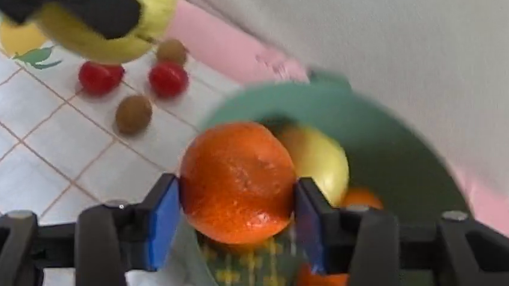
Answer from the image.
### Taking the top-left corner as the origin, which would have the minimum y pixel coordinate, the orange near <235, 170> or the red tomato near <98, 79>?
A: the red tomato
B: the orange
A

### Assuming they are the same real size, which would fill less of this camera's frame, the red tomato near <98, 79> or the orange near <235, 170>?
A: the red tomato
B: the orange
A

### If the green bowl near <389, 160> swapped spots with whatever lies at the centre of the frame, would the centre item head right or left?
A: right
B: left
A

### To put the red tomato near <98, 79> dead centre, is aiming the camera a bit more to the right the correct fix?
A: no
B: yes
A

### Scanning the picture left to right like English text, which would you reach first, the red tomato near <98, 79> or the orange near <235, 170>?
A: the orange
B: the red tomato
B

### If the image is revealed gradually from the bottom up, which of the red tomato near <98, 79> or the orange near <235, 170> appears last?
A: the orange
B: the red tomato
B

